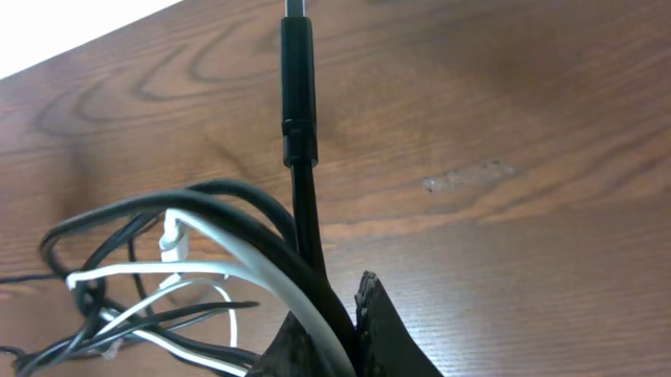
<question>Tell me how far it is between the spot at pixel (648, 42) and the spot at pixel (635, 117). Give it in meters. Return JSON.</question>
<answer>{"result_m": 0.066}</answer>
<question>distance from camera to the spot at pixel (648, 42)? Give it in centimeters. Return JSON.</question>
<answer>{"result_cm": 28.8}</answer>
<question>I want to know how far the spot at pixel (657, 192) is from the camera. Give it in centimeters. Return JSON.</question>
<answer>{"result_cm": 27.6}</answer>
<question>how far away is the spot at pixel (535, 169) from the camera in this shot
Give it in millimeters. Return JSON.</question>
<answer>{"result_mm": 305}</answer>
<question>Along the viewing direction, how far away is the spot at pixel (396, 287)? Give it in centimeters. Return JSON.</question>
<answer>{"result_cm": 33.3}</answer>
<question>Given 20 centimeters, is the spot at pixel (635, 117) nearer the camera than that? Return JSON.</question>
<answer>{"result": false}</answer>
